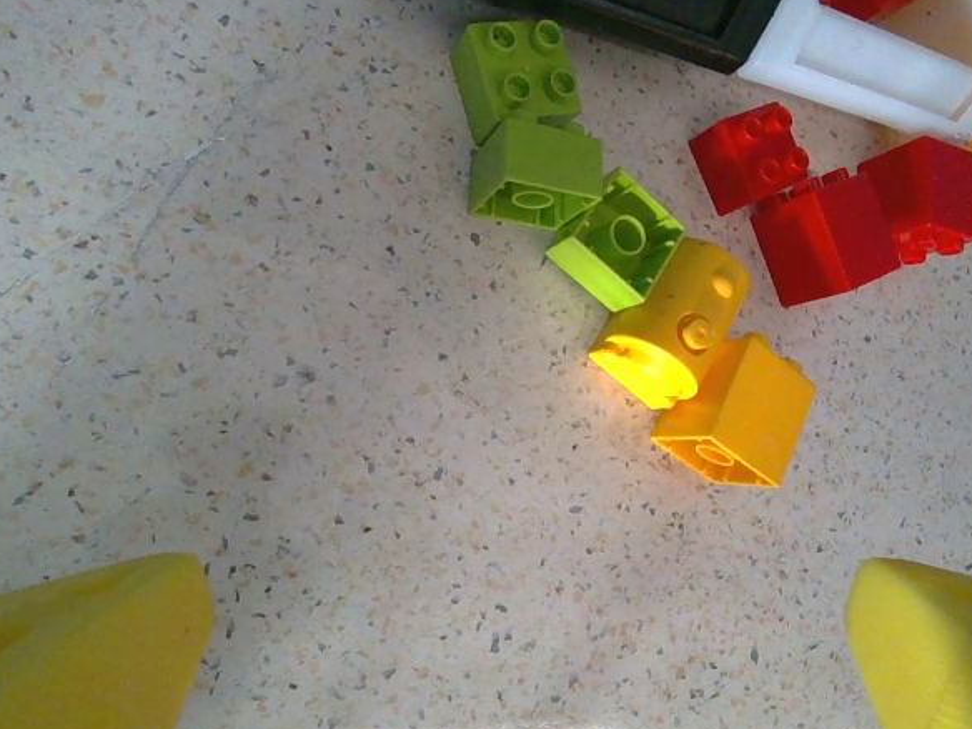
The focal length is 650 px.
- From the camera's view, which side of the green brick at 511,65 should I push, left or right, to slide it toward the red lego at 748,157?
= left
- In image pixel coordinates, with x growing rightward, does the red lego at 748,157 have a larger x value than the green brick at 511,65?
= yes
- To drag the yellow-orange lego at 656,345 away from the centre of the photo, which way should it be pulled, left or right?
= right
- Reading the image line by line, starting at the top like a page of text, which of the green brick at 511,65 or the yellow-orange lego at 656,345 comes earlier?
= the green brick
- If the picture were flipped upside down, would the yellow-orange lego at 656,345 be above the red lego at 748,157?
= yes
